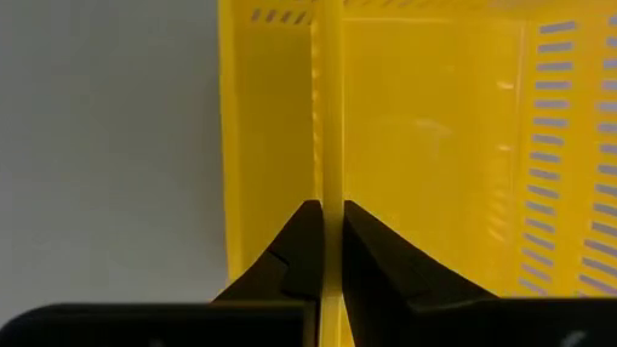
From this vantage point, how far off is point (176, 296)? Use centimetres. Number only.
19.2
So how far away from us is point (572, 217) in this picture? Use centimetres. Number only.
19.5
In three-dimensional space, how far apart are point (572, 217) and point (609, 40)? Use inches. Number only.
3.2
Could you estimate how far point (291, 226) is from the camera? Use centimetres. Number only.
9.0
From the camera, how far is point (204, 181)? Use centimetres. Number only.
19.0
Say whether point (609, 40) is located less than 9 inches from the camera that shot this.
Yes.
